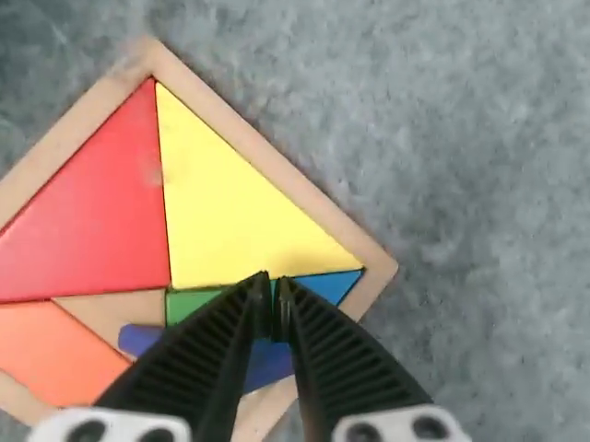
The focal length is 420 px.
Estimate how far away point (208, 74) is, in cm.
15.3
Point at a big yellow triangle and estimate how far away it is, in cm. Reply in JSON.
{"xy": [234, 227], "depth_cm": 14.9}
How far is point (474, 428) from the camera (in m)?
0.18
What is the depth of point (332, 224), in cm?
15.6
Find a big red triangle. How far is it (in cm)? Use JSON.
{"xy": [88, 235], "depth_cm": 13.9}
